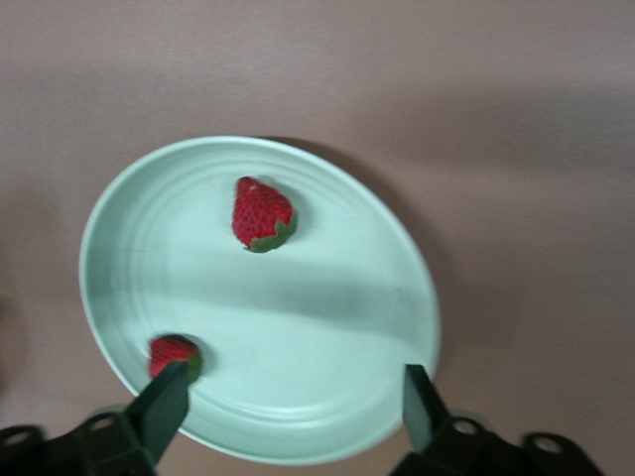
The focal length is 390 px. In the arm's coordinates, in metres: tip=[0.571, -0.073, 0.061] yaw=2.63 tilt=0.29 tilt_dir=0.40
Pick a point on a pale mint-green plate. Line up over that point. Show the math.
Pale mint-green plate: pixel (308, 327)
Where the gripper would land: (322, 316)
Error right in the image ≈ -0.009 m
Error up in the image ≈ -0.008 m
Image right, in the arm's axes = (cos(yaw), sin(yaw)) = (cos(2.63), sin(2.63)) = (-0.872, 0.490)
Image up, in the arm's axes = (-sin(yaw), cos(yaw)) = (-0.490, -0.872)
Move = error right × image right + error up × image up = -0.009 × (-0.872, 0.490) + (-0.008) × (-0.490, -0.872) = (0.012, 0.003) m
Goal = tip + move = (0.571, -0.073) + (0.012, 0.003) = (0.583, -0.070) m
Distance to move = √(0.012² + 0.003²) = 0.012 m
Already lined up (within 0.02 m)? 0.012 < 0.02, so yes
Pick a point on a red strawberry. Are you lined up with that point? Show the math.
Red strawberry: pixel (265, 217)
Where the gripper would land: (322, 316)
Error right in the image ≈ -0.021 m
Error up in the image ≈ 0.065 m
Image right, in the arm's axes = (cos(yaw), sin(yaw)) = (cos(2.63), sin(2.63)) = (-0.872, 0.490)
Image up, in the arm's axes = (-sin(yaw), cos(yaw)) = (-0.490, -0.872)
Move = error right × image right + error up × image up = -0.021 × (-0.872, 0.490) + 0.065 × (-0.490, -0.872) = (-0.014, -0.067) m
Goal = tip + move = (0.571, -0.073) + (-0.014, -0.067) = (0.557, -0.140) m
Distance to move = √((-0.014)² + (-0.067)²) = 0.068 m
Lined up (within 0.02 m)? 0.068 ≥ 0.02, so no
